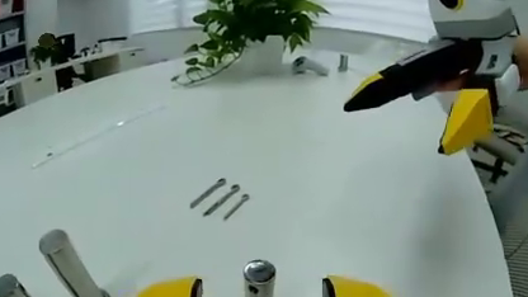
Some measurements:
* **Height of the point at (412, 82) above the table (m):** 0.120
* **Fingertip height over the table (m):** 0.049
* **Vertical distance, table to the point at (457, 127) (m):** 0.114
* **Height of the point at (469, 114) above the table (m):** 0.123
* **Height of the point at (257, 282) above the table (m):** 0.063
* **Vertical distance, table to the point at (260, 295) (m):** 0.053
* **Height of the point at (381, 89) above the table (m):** 0.109
